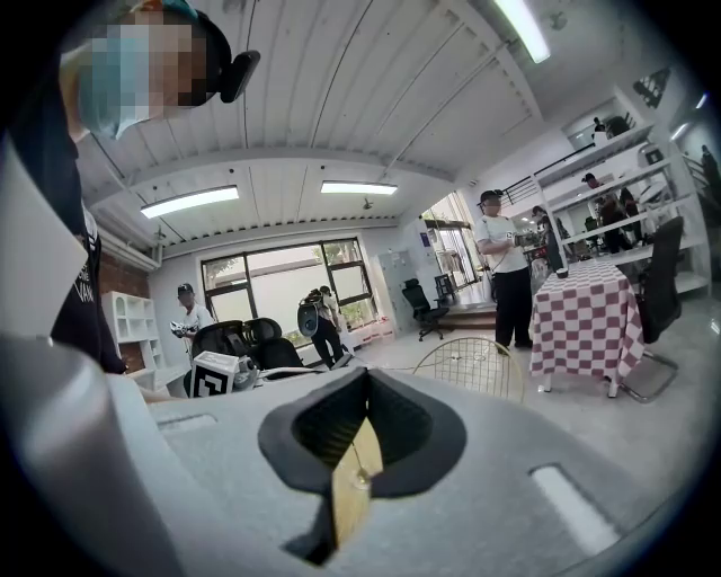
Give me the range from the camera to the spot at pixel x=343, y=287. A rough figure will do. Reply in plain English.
Judging by eye, the spot at pixel x=343, y=287 is 13 ft from the camera.
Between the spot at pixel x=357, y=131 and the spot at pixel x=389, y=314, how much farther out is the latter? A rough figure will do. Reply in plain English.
The additional distance from the camera to the spot at pixel x=389, y=314, beyond the spot at pixel x=357, y=131, is 7 ft.
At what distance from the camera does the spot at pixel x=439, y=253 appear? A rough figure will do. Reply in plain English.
From the viewpoint of this photo, the spot at pixel x=439, y=253 is 16 ft away.
